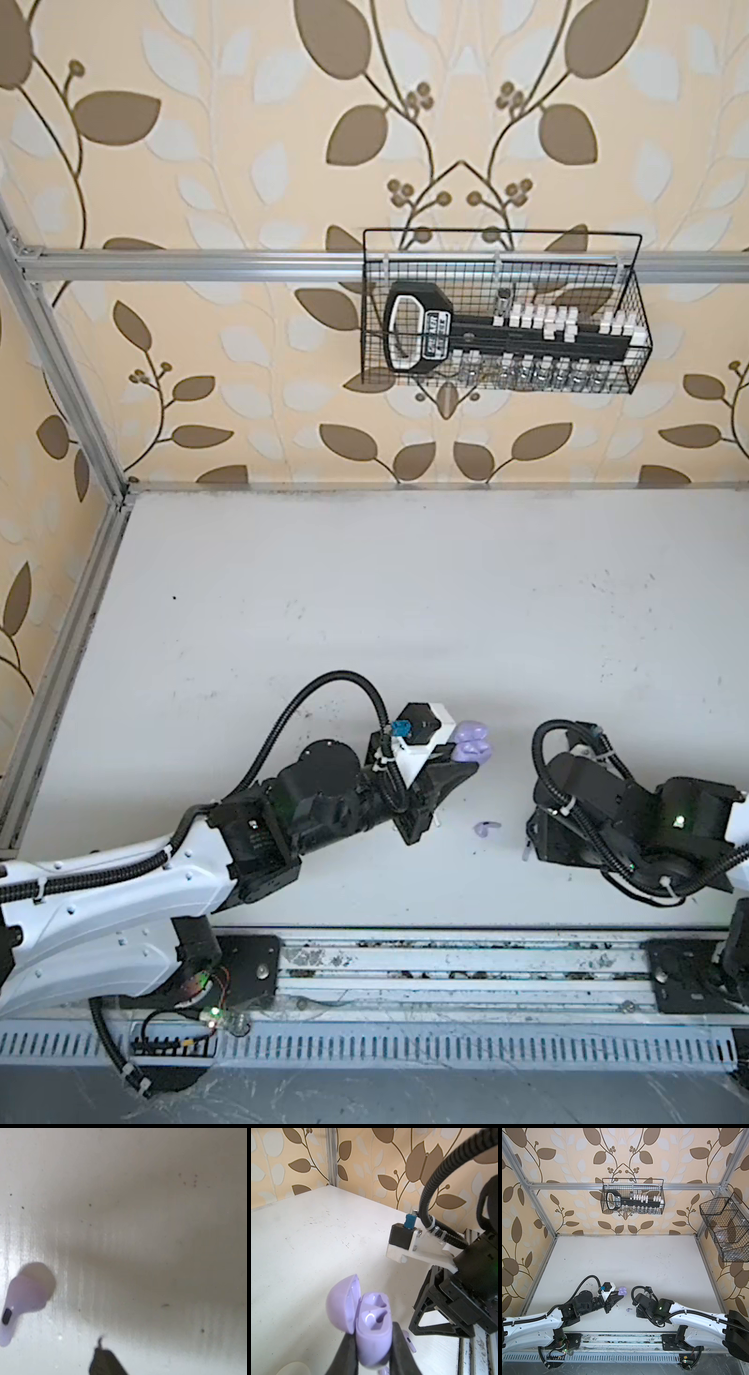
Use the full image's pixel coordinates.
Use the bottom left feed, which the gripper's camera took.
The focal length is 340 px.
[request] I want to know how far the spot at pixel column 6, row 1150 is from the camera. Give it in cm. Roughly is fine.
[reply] Around 13 centimeters.
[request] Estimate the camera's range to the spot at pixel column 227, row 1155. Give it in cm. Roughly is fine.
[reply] Around 13 centimeters.
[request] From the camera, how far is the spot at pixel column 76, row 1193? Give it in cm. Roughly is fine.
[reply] Around 13 centimeters.
